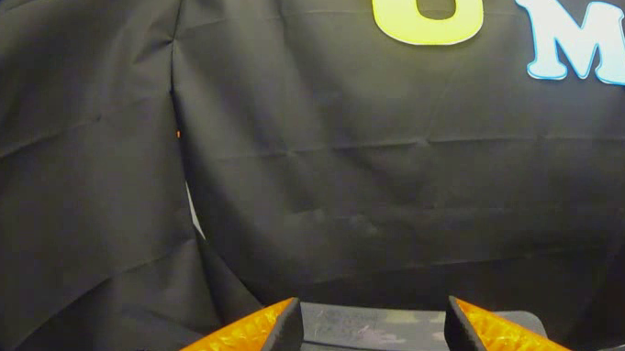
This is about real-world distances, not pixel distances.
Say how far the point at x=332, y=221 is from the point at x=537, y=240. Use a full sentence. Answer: Between the point at x=332, y=221 and the point at x=537, y=240, the distance is 57.1 cm.
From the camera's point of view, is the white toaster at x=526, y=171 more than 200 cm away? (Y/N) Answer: I can't answer that: there isn't a white toaster in the photo.
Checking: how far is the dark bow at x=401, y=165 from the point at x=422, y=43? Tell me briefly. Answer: I can't find the dark bow in this picture.
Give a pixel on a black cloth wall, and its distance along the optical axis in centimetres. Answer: x=353, y=170, 71.9 cm
